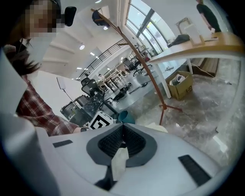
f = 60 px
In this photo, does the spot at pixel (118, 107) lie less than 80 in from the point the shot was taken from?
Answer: Yes
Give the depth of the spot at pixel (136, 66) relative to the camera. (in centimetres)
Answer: I'd estimate 296 cm.
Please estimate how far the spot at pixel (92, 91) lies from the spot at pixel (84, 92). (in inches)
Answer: My estimate is 9 in.
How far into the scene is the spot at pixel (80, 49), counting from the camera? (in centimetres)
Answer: I'd estimate 404 cm.
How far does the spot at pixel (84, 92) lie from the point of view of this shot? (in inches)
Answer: Close to 66 in.
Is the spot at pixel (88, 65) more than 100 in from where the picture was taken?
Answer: Yes
